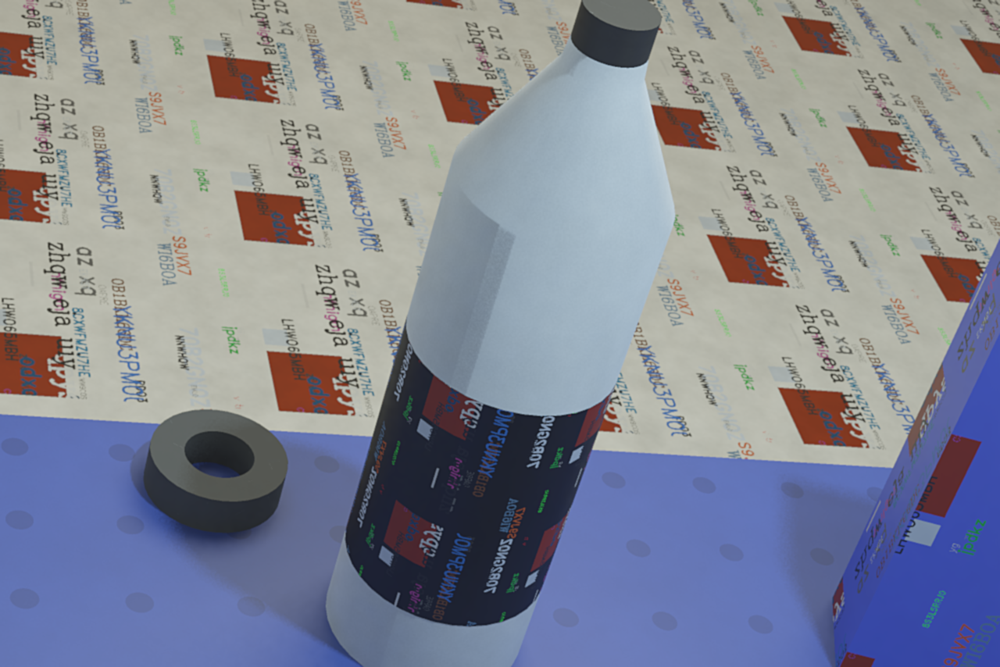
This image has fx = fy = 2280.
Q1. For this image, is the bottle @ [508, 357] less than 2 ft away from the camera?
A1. No.

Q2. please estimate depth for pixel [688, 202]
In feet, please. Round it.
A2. 10 ft.

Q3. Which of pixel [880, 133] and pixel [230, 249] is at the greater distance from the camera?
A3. Pixel [880, 133].

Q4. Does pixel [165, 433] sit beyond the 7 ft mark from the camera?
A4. No.

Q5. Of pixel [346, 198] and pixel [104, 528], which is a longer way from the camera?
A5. Pixel [346, 198].

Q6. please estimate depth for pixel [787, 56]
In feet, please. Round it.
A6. 12 ft.

